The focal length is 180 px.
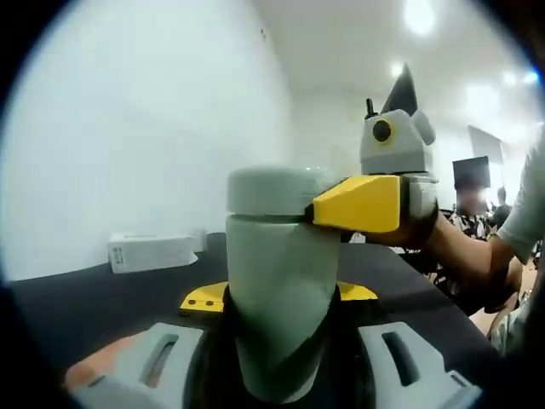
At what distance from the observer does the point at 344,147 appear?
7.292 feet

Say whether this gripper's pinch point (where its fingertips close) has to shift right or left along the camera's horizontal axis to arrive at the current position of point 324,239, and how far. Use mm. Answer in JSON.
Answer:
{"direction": "right", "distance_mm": 23}

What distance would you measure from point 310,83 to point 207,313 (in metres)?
2.673

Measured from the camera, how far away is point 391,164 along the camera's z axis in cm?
14.3

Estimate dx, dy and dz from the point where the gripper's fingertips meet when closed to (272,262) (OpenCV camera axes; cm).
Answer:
(0.1, -2.7, -5.4)

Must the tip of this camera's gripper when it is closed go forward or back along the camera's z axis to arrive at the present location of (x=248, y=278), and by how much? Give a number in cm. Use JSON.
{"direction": "back", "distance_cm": 4.9}

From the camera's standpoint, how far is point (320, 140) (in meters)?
2.297

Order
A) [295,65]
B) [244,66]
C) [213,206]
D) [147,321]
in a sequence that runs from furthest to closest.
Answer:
1. [295,65]
2. [244,66]
3. [213,206]
4. [147,321]

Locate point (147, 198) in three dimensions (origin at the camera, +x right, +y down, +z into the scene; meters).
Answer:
(-0.351, -0.014, 0.398)

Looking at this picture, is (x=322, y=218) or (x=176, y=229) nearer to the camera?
(x=322, y=218)

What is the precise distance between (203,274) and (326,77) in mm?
2517

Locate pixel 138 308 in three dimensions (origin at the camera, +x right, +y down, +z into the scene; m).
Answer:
(-0.189, 0.142, 0.160)

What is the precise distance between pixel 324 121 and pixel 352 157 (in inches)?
25.26

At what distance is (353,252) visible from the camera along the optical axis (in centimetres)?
50.2

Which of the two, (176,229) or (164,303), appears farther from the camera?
(176,229)

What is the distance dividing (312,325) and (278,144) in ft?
5.602

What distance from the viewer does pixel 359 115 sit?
6.953 ft

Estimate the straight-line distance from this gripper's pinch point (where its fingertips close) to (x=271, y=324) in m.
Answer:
0.052

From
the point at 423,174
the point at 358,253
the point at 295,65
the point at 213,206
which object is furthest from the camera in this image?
the point at 295,65

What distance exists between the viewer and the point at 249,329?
0.077 metres

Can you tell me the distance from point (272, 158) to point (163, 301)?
55.56 inches

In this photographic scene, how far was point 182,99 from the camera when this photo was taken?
47.3 cm

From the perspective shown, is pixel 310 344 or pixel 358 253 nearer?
pixel 310 344

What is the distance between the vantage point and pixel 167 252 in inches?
12.08

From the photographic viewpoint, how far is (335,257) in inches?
3.19

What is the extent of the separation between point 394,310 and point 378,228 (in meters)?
0.229

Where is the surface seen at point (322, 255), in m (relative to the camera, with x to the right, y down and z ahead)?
(0.020, 0.022, 0.074)
